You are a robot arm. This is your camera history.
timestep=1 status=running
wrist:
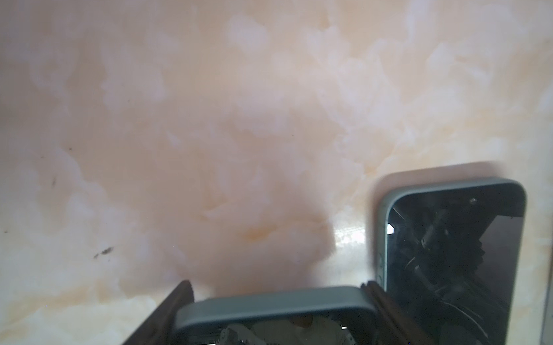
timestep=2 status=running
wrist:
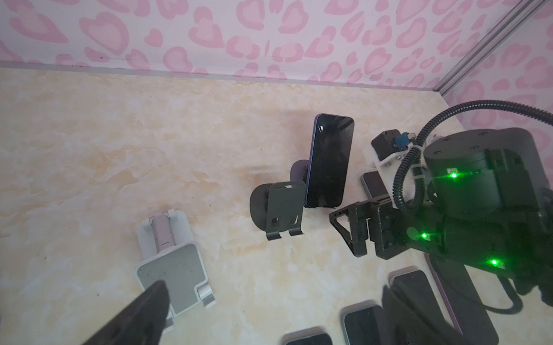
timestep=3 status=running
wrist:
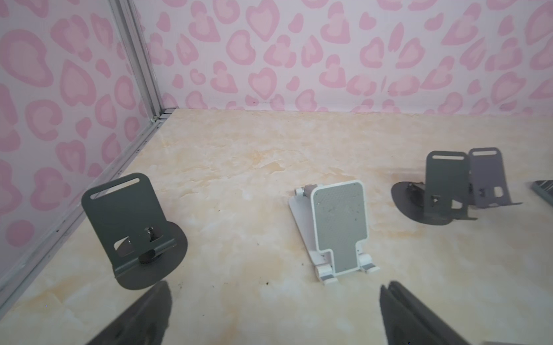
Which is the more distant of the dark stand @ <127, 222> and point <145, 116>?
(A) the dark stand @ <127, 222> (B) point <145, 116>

(B)

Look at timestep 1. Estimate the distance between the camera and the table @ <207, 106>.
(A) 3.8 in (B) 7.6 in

(A)

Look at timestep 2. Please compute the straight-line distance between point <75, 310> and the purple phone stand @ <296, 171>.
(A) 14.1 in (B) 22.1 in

(A)

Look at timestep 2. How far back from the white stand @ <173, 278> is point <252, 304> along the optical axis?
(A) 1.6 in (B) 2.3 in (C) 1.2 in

(B)

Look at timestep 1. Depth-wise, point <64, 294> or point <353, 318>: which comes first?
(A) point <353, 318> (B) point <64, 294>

(A)

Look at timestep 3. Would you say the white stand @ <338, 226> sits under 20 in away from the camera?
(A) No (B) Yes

(B)

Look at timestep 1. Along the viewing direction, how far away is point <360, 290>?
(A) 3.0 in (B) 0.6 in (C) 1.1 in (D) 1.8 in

(A)

